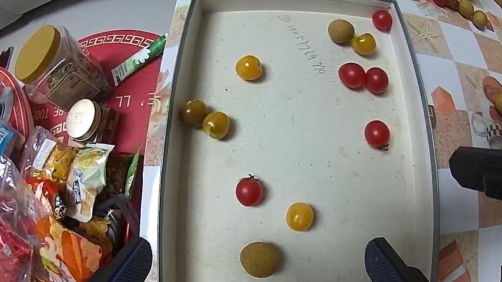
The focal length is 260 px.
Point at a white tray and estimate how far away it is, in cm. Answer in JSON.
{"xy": [296, 131], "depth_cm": 21.5}
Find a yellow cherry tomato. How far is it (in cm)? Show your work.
Position in the image: (299, 214)
Opposite edges: (295, 230), (304, 203)
Size in the image = √((304 - 295)² + (230 - 203)²) = 28 px
Physical size ≈ 2.1 cm
Distance = focal length · physical size / size in the image = 260 · 2.1 / 28 = 19.5 cm
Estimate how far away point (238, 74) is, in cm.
21.7
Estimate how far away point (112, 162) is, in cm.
38.1
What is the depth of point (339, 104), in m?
0.22
